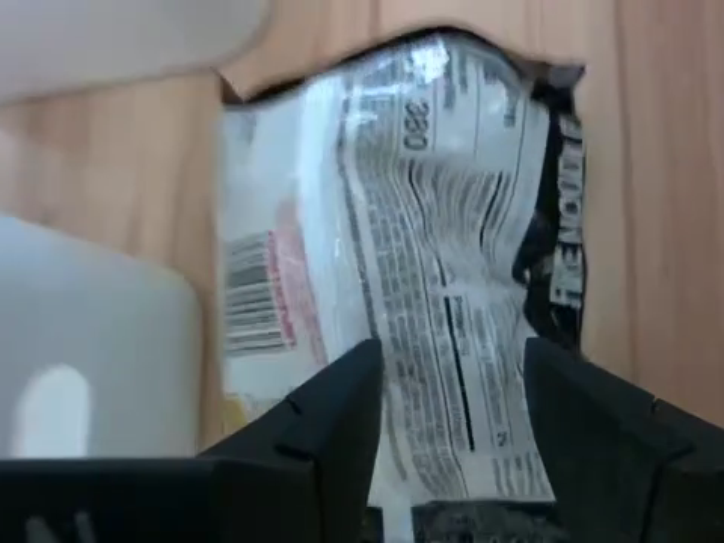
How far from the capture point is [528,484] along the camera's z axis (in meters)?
0.115

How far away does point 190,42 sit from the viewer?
0.605 ft

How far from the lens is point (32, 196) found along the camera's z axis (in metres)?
0.228

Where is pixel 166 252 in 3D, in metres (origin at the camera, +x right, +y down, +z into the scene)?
(-0.075, -0.007, 0.196)

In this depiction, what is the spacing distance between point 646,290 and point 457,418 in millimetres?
67

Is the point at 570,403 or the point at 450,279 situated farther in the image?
the point at 450,279

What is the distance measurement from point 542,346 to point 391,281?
3.6 cm

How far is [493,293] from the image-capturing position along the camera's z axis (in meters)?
0.117

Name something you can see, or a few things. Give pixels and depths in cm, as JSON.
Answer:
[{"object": "dark packet", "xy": [424, 240], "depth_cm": 11.3}]

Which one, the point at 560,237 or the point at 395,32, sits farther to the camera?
the point at 395,32

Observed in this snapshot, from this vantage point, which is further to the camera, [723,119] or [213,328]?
[213,328]

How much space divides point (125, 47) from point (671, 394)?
0.700 ft

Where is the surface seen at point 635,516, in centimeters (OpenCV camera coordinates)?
(3.6, 3.2, 6.0)

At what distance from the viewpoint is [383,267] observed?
11.1 cm

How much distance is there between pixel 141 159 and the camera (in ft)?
0.678

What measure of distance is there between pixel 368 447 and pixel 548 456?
3.3 centimetres

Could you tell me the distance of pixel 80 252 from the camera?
0.446 ft

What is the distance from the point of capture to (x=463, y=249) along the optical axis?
116 mm
